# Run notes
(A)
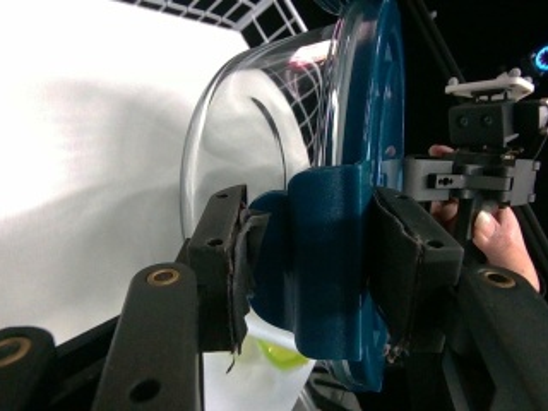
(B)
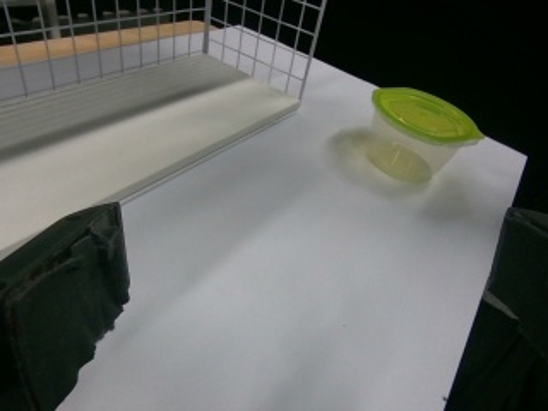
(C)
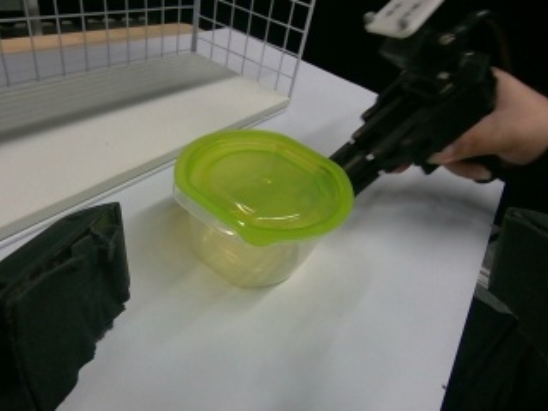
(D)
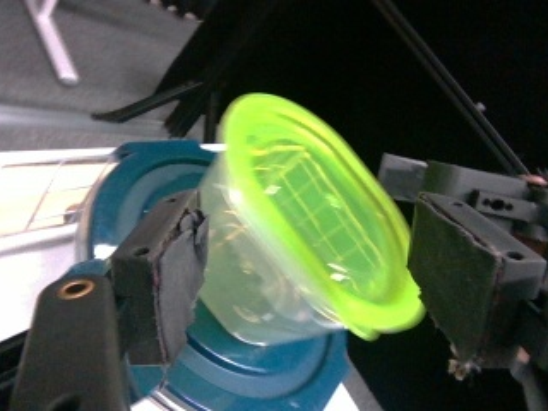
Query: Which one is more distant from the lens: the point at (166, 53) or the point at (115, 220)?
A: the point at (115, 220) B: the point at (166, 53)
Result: B
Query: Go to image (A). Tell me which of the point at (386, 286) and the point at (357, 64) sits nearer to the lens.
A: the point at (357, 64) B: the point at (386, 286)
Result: B
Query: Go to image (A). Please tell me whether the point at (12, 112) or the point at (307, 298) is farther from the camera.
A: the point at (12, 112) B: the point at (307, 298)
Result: A
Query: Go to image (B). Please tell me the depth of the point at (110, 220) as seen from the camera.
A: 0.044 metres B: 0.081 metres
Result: B
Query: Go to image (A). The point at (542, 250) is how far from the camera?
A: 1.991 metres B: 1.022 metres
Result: B
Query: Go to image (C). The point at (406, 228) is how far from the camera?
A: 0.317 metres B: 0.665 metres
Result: A
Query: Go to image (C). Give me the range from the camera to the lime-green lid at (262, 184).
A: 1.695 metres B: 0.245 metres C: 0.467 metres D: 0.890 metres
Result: B
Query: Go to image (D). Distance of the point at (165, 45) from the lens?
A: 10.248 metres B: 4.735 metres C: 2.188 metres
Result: C
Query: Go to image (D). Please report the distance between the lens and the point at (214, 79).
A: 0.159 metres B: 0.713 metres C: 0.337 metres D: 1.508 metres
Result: D
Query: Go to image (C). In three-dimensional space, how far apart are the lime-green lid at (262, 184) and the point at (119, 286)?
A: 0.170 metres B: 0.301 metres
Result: A
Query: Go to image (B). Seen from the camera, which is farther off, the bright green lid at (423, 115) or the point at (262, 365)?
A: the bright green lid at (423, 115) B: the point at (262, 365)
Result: A
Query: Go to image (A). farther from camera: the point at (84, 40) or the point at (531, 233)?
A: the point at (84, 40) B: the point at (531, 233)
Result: B
